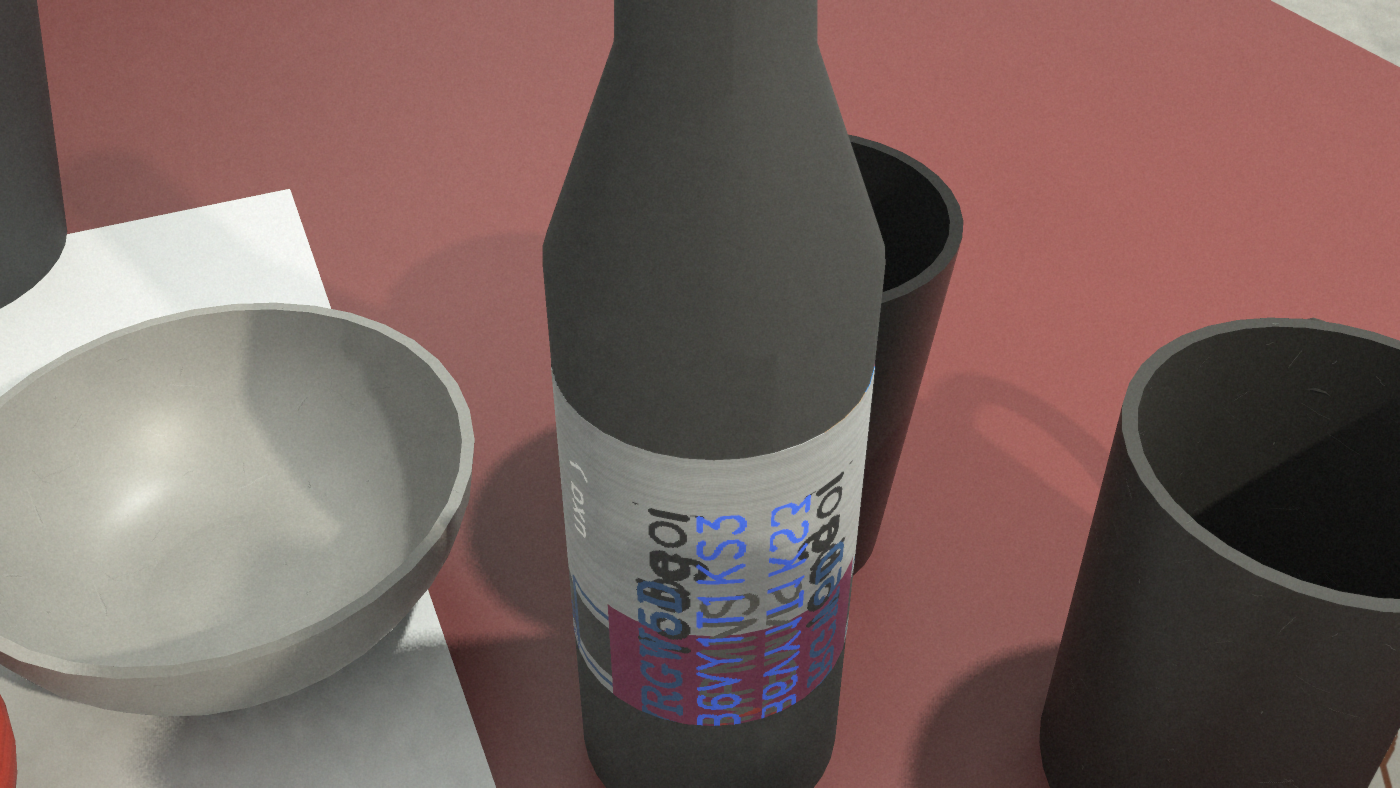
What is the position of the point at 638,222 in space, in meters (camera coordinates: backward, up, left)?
(-0.225, 0.027, 0.010)

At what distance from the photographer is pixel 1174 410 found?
304 millimetres

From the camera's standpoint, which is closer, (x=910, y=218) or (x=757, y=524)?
(x=757, y=524)

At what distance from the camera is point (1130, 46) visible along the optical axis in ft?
1.959

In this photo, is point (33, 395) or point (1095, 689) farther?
point (33, 395)

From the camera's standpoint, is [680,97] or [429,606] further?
[429,606]

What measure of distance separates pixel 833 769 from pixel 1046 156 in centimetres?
28.3

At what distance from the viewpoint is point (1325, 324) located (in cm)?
29.6

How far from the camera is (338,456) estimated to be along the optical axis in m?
0.393

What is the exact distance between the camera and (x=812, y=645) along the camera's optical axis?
289mm

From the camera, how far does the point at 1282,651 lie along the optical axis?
25.1cm

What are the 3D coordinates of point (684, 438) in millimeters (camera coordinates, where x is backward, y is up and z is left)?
(-242, -7, 3)

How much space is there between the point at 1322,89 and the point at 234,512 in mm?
442

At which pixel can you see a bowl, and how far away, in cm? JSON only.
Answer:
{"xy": [223, 505], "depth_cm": 38.8}

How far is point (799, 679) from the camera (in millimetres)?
294

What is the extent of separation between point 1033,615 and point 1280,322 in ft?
0.348

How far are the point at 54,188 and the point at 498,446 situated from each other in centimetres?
18.2

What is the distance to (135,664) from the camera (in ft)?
1.140
